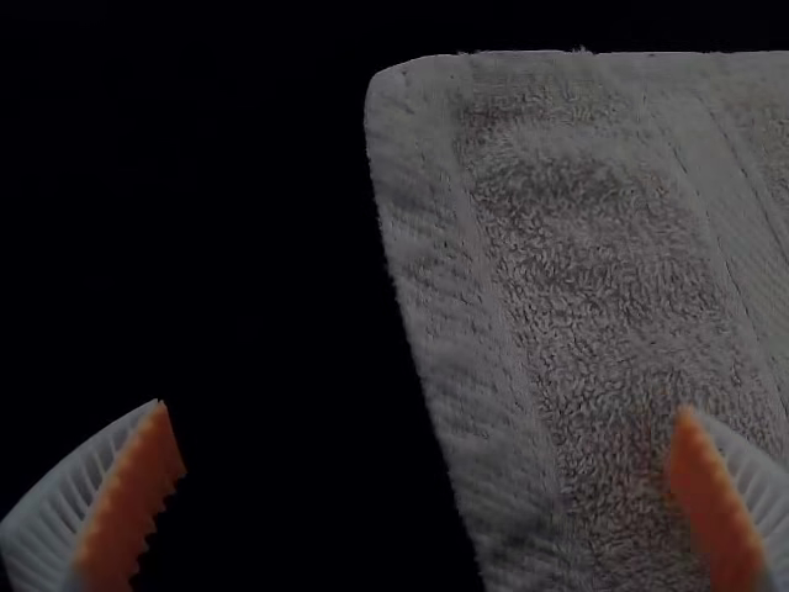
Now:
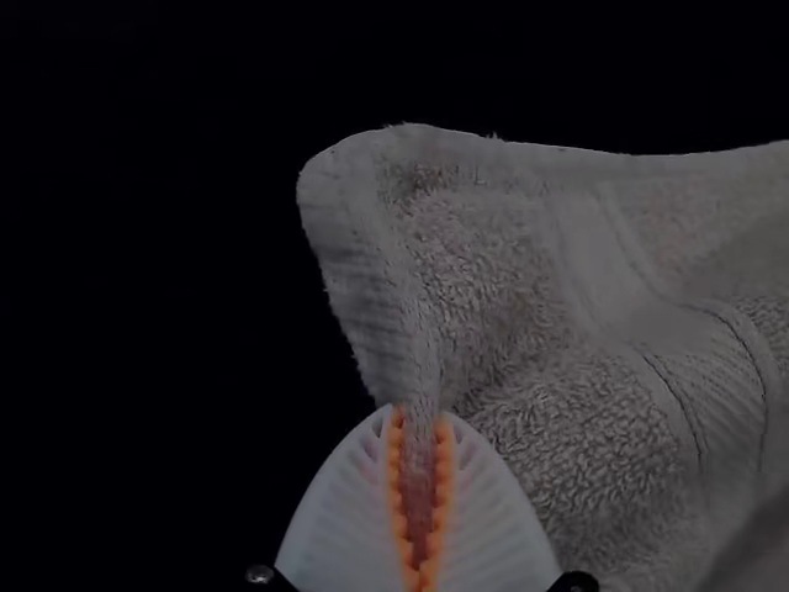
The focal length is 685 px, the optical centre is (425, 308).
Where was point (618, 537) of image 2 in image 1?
out of view
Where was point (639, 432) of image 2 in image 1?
out of view
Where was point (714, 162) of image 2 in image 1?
out of view
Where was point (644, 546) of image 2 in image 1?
out of view
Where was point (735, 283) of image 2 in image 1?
out of view
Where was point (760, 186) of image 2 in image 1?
out of view
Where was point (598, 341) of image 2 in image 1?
out of view
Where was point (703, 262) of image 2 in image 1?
out of view
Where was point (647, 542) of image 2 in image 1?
out of view
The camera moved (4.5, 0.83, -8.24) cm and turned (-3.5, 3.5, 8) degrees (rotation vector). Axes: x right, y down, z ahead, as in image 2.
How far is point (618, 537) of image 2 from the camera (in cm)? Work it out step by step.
In image 1: out of view, so can't triangulate
Estimated depth ≈ 18.2 cm
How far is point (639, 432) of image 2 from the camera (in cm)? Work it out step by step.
In image 1: out of view, so can't triangulate
Estimated depth ≈ 18.7 cm
